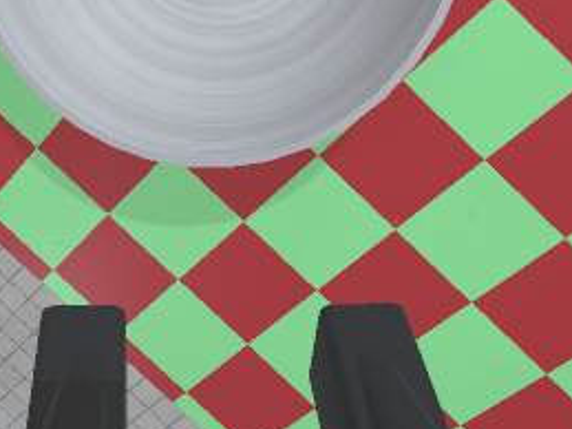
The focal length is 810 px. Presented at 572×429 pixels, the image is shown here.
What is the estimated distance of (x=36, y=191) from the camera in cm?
35.0

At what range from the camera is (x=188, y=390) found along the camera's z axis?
38.2 centimetres

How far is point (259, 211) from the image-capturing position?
34.0cm

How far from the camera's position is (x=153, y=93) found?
298 mm
